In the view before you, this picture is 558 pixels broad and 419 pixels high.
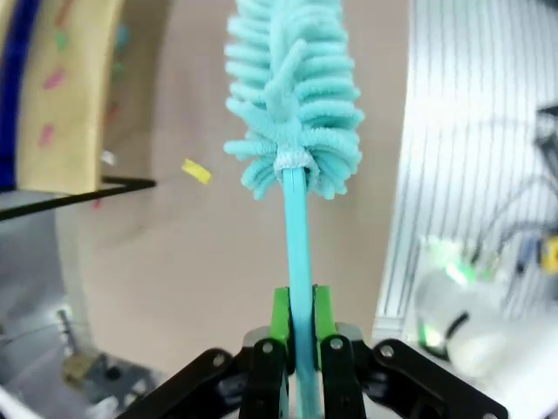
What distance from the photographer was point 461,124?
55.2 cm

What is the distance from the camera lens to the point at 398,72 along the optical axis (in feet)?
1.405

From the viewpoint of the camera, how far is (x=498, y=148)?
54.4 centimetres

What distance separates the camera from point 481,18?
1.636ft

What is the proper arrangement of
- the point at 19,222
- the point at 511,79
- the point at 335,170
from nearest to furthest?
the point at 335,170
the point at 511,79
the point at 19,222

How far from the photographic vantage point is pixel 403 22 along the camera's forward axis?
0.412 metres

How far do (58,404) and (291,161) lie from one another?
3.548 m

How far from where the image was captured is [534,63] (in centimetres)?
49.1

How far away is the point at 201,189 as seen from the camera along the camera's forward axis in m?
0.505

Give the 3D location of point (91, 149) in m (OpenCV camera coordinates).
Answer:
(-0.246, -0.084, 0.352)

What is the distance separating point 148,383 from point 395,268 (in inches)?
70.61

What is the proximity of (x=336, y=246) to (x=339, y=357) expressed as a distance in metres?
0.399

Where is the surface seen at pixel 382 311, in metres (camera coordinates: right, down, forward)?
(0.219, 0.209, 0.647)

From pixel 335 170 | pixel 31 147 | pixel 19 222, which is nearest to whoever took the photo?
pixel 335 170

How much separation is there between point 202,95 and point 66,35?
0.814ft

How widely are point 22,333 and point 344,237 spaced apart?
119.85 inches

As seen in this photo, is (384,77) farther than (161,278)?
No

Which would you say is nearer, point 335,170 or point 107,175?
point 335,170

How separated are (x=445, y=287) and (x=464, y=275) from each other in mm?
47

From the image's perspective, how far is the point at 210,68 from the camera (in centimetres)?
47.0

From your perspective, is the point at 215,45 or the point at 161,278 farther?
the point at 161,278

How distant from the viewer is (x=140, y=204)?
528 millimetres

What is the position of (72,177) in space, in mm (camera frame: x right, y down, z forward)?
(-283, -51, 363)
